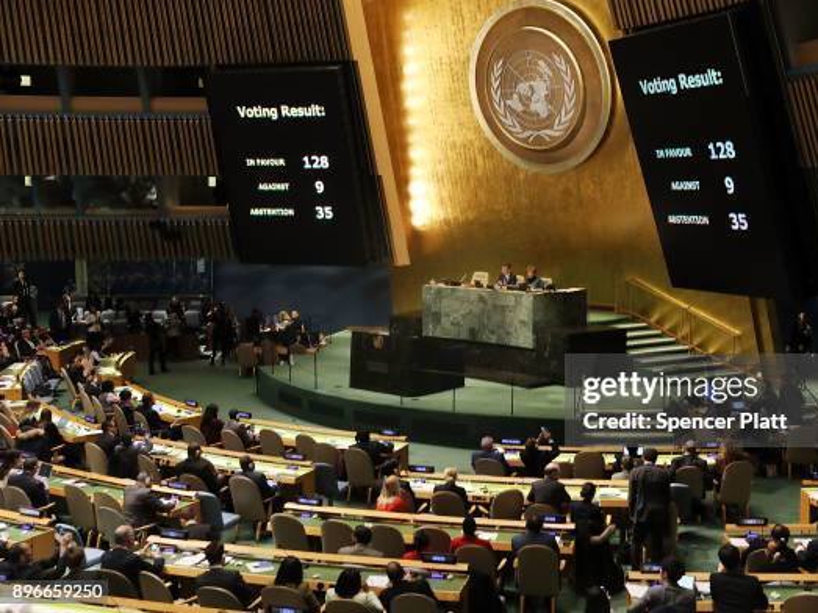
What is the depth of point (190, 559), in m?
11.312
